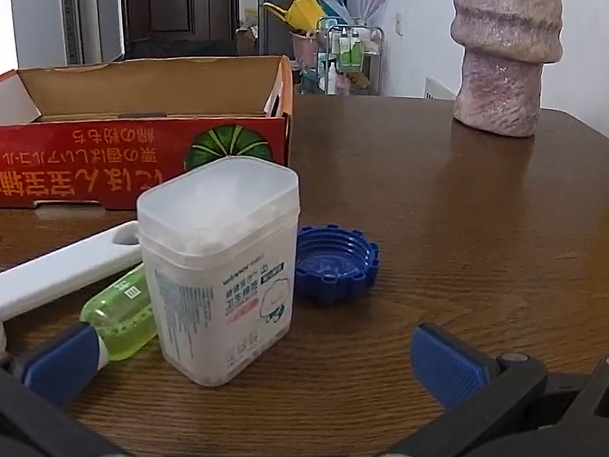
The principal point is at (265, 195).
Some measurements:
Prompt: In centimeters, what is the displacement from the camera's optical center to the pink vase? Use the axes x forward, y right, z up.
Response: [43.5, 26.4, 19.2]

